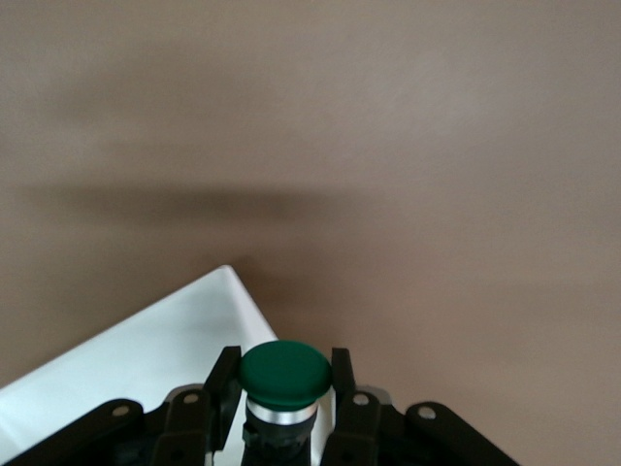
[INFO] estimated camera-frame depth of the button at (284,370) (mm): 148
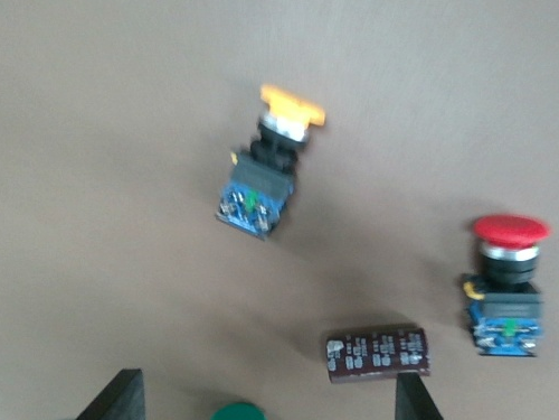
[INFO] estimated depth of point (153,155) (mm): 283
